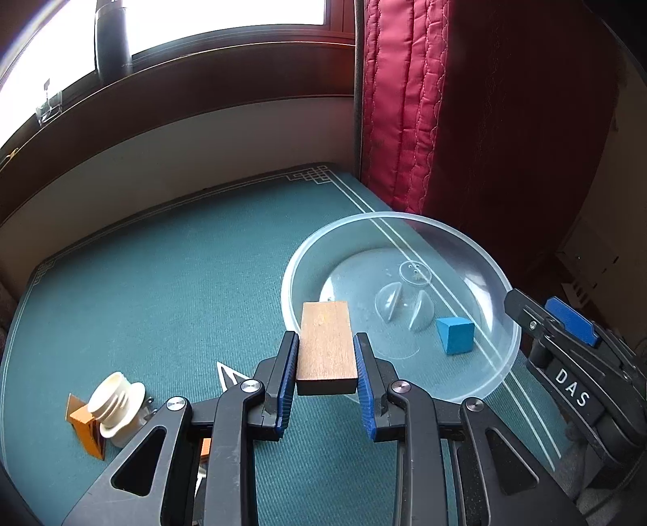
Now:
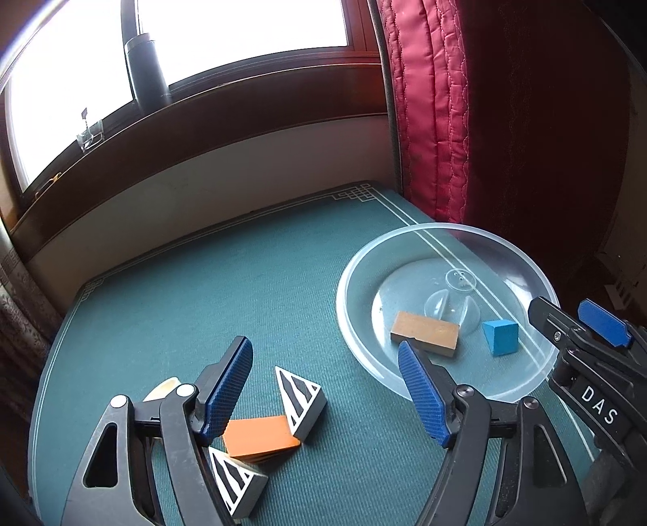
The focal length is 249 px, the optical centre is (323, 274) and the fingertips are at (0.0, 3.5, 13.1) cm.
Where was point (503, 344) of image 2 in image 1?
[458, 343]
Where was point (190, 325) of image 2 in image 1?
[140, 312]
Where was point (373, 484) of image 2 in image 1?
[323, 484]
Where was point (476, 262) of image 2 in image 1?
[432, 256]
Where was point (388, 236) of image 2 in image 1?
[342, 222]
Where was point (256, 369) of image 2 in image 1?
[200, 361]
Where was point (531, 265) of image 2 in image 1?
[490, 263]
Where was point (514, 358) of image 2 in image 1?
[469, 358]
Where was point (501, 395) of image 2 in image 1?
[452, 395]
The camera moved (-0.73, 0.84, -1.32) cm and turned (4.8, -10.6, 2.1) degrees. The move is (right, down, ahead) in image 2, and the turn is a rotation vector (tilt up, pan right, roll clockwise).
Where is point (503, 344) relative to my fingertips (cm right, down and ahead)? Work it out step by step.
In image 1: (458, 343)
Lens distortion: too large to triangulate
Depth by eye ≈ 17.5 cm
Right of the camera ≈ 16.2 cm
Down from the camera ≈ 6.4 cm
Offset = (right, down, depth) − fingertips = (16.2, 6.4, 17.5) − (0.0, 3.5, 13.1) = (16.2, 2.9, 4.4) cm
Would the fingertips close on that exact spot? no
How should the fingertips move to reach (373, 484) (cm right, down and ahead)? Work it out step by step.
In image 1: (323, 484)
Lens distortion: significant, but it mostly cancels in the depth
Corrected for the turn = (323, 484) rotated by (-4.8, 10.6, -2.1) degrees = (381, 527)
Parallax in y = 527 − 484 = 43 px
Pixels from centre = 527 − 274 = 253 px
Depth = (focal length × move down − pixels from centre × move ahead) ÷ parallax = (249 × 0.84 − 253 × (-1.32)) ÷ 43 = (209.16 − (-333.96)) ÷ 43 = 543.12 ÷ 43 = 12.6 cm
Right of the camera ≈ 3.5 cm
Down from the camera ≈ 14.8 cm
Offset = (right, down, depth) − fingertips = (3.5, 14.8, 12.6) − (0.0, 3.5, 13.1) = (3.5, 11.3, -0.5) cm
Would the fingertips close on that exact spot? no
